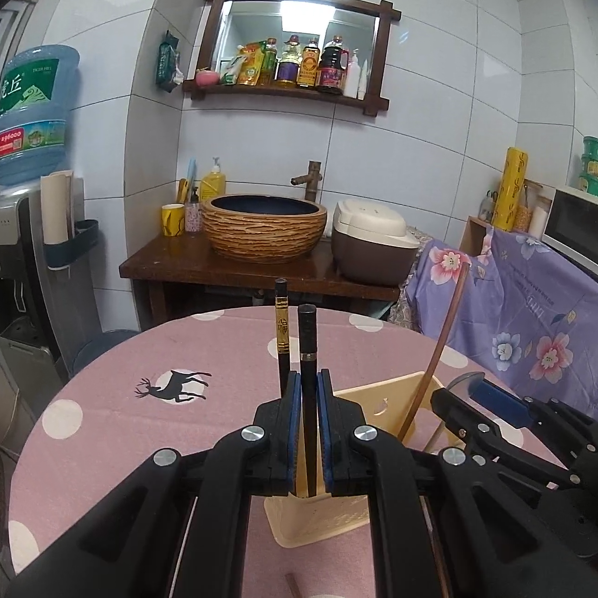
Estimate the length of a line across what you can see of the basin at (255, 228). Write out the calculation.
Real span ≈ 33.6 cm
Edge pixels: (202, 223), (322, 234)
Apparent span = √((322 − 202)² + (234 − 223)²) = 121 px
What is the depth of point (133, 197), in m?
0.681
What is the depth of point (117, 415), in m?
0.285
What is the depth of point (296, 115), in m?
0.893
